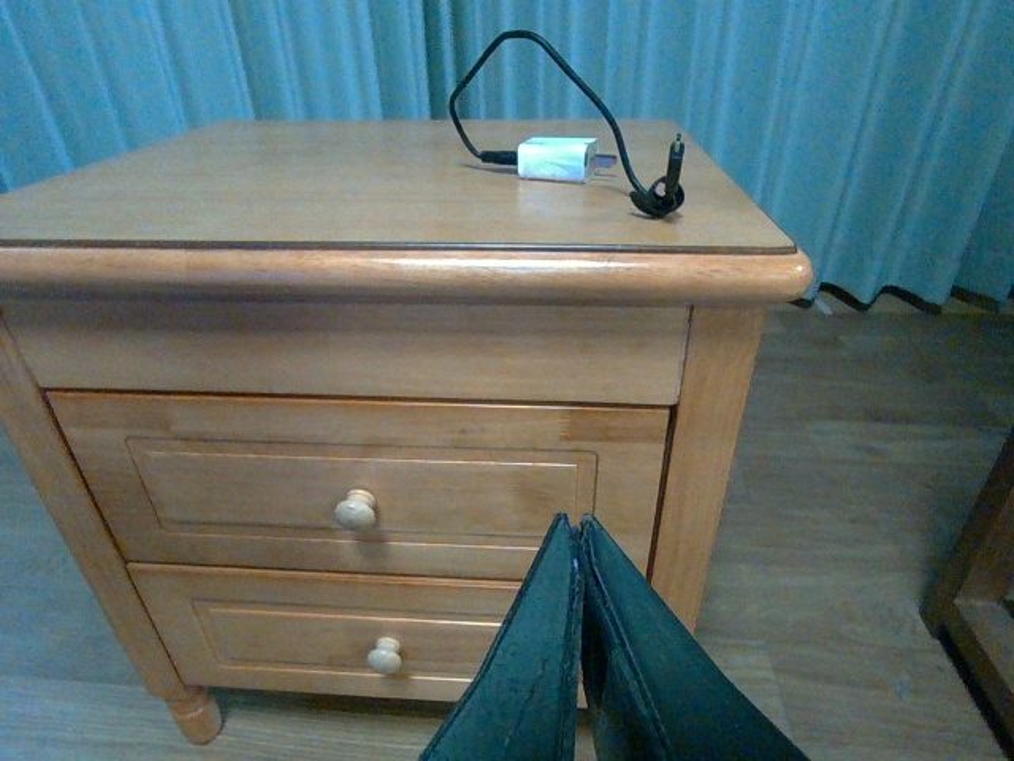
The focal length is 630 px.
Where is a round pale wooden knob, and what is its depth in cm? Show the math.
Location: (354, 514)
Opposite edges: (353, 489), (356, 528)
Apparent span = sqrt((356 - 353)^2 + (528 - 489)^2) = 39 px
Actual span: about 2.4 cm
Depth = focal length * actual span / apparent span = 630 * 2.4 / 39 = 38.8 cm
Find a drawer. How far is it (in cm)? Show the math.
Location: (198, 479)
Opposite edges: (87, 479), (657, 495)
Apparent span = sqrt((657 - 87)^2 + (495 - 479)^2) = 570 px
Actual span: about 36.3 cm
Depth = focal length * actual span / apparent span = 630 * 36.3 / 570 = 40.1 cm
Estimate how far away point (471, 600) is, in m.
0.44
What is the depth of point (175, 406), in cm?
36.9
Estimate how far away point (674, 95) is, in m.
1.17
